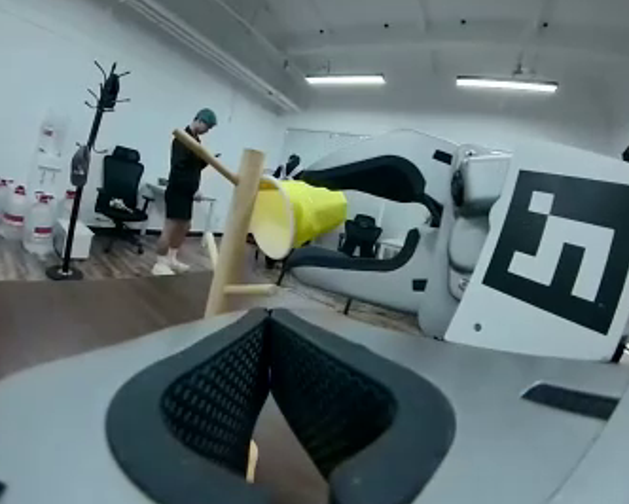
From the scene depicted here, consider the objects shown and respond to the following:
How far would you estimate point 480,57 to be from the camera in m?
3.33

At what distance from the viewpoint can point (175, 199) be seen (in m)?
2.22

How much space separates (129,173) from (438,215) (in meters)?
3.31

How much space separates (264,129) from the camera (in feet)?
15.42

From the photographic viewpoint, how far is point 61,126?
1906mm

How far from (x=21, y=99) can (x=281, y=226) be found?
312.0cm

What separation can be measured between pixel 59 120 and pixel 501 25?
524.9 cm

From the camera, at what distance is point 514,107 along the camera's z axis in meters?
3.68

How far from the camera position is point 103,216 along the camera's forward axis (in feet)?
8.50

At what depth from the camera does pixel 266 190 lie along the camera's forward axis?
24.2cm

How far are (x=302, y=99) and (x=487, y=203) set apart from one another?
558.1 centimetres

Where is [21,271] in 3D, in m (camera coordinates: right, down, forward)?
(-2.070, 0.306, 1.486)

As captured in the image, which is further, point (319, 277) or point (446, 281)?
point (319, 277)

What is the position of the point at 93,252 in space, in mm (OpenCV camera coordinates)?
(-1989, 121, 2196)

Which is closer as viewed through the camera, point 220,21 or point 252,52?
point 220,21

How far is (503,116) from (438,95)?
1.06 metres

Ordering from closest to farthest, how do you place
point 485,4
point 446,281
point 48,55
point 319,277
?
point 446,281, point 319,277, point 48,55, point 485,4

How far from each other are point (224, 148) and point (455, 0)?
3.75 m

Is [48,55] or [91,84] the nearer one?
[48,55]

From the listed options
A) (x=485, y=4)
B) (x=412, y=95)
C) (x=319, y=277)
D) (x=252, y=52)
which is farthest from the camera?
(x=412, y=95)

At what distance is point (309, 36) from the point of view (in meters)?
3.61

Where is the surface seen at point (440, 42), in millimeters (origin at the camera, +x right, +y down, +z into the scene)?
(1776, -2559, 2987)

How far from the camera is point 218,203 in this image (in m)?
4.28
